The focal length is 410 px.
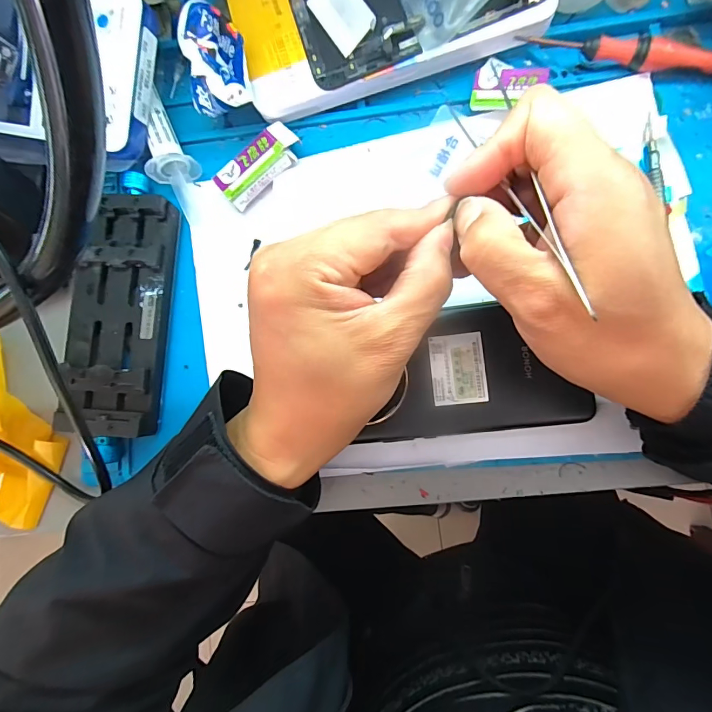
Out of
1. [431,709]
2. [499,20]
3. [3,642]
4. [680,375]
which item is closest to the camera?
[680,375]

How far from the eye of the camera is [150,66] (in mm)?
261

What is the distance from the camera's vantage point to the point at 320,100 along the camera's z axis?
26.4 centimetres

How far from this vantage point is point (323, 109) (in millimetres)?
268

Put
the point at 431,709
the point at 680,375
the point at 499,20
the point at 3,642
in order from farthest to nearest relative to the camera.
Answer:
the point at 431,709 > the point at 499,20 > the point at 3,642 > the point at 680,375

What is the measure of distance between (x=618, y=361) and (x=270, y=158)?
0.739 feet

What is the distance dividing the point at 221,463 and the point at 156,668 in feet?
0.42

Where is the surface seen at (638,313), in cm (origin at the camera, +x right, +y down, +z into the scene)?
(9.7, -1.4, 14.0)

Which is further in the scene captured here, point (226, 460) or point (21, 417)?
point (21, 417)

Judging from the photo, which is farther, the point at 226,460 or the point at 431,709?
the point at 431,709

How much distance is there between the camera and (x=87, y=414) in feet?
0.81

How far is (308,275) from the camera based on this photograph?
0.487 ft

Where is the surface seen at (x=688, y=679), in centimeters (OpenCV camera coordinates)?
(20.0, 19.5, 23.8)

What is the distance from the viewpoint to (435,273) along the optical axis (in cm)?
16.3

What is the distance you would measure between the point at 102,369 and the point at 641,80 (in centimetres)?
37.0

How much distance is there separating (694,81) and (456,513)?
864mm

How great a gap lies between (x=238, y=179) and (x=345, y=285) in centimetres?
15.3

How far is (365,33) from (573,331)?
0.22 metres

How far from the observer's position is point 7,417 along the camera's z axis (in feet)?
0.93

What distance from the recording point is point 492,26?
24.4 centimetres

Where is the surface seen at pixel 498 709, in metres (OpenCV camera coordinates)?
(0.095, 0.235, 0.265)

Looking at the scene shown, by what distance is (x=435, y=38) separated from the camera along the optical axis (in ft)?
0.80

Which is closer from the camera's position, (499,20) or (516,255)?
(516,255)
